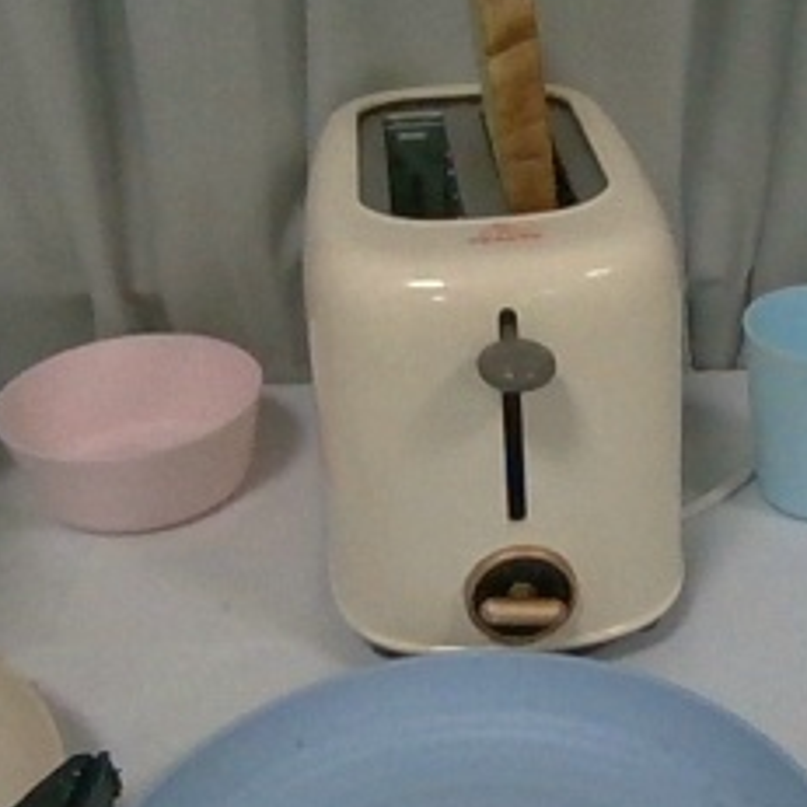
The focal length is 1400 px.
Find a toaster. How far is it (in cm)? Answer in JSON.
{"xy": [494, 347], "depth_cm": 43.3}
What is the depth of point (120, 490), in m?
0.579
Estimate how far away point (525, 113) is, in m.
0.489
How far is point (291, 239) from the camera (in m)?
0.649
